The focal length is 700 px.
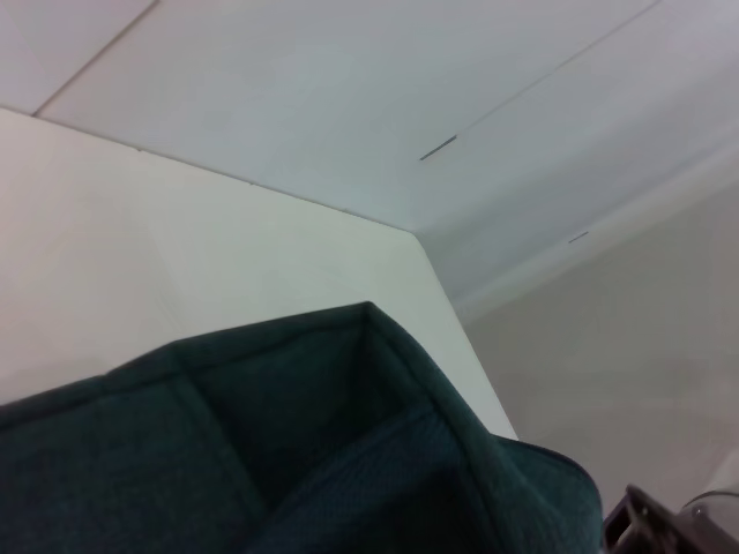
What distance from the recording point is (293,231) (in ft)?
2.097

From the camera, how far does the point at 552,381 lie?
1515 millimetres

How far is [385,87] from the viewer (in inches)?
21.40

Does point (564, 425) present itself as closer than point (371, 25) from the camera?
No

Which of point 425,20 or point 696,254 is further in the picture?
point 696,254

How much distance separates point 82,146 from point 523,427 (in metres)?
1.290

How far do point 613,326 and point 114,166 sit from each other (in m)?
1.215

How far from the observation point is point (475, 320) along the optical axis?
1.569 meters

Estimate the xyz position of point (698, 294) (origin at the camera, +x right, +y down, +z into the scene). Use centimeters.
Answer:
(65.7, 2.8, 139.1)

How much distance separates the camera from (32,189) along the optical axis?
1.284ft

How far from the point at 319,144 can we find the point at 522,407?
110.6 cm

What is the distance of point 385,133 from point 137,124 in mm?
228

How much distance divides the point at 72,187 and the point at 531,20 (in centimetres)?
35.0

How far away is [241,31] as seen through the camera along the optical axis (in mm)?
421

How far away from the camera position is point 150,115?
466mm

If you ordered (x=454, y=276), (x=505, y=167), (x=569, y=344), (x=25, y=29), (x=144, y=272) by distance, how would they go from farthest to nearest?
1. (x=569, y=344)
2. (x=454, y=276)
3. (x=505, y=167)
4. (x=144, y=272)
5. (x=25, y=29)

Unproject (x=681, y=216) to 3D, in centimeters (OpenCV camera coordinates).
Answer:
(62.7, -12.6, 139.4)

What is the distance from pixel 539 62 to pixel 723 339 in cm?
99.7

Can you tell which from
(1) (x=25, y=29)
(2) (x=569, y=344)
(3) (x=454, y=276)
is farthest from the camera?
(2) (x=569, y=344)

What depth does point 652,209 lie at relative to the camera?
4.284 ft

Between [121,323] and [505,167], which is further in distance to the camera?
[505,167]

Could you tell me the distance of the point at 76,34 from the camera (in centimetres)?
37.3

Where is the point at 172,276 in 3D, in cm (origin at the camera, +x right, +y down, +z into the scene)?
(-12.2, -0.3, 45.5)
